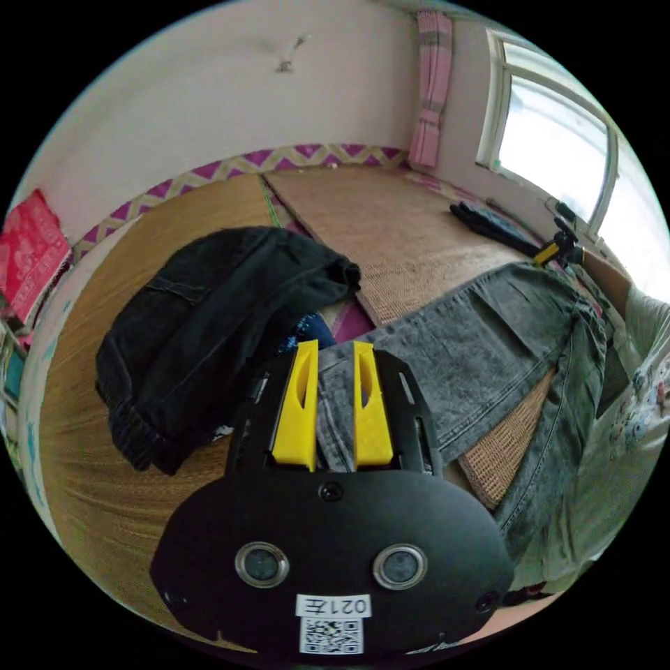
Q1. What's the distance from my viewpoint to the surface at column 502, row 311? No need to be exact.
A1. Approximately 0.34 m.

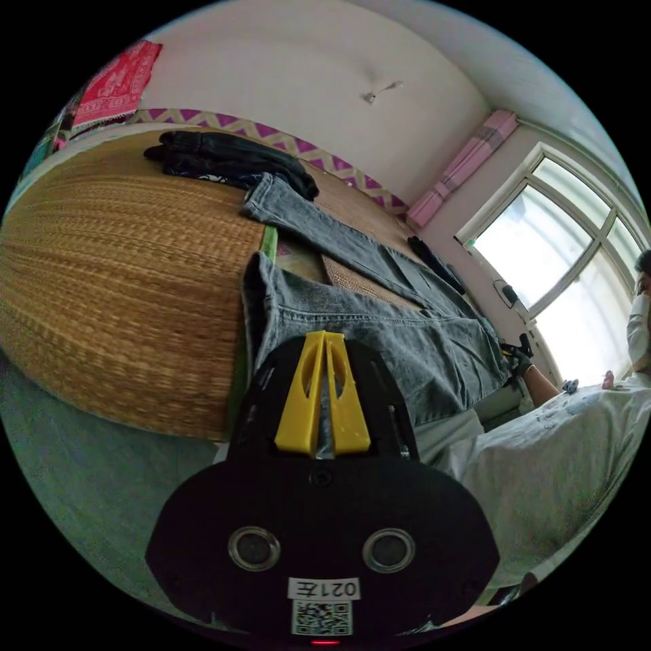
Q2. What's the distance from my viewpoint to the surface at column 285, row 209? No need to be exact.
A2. Approximately 0.35 m.

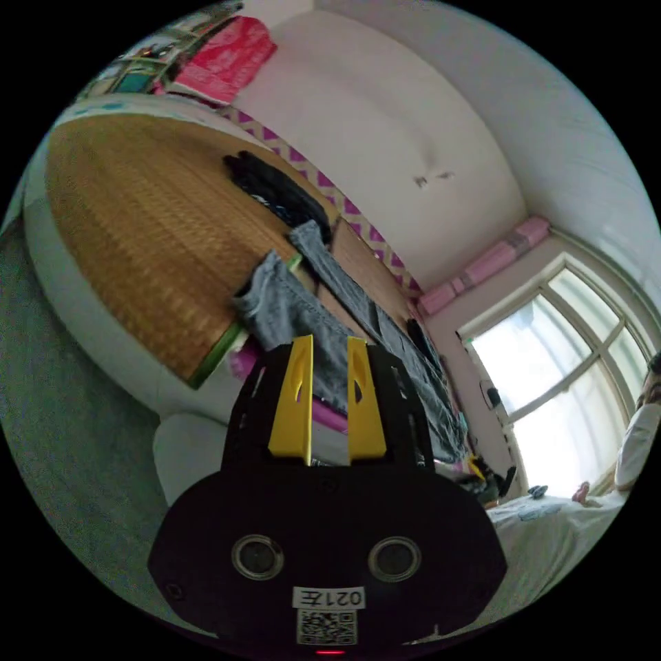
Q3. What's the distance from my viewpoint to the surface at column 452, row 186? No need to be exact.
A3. Approximately 1.47 m.

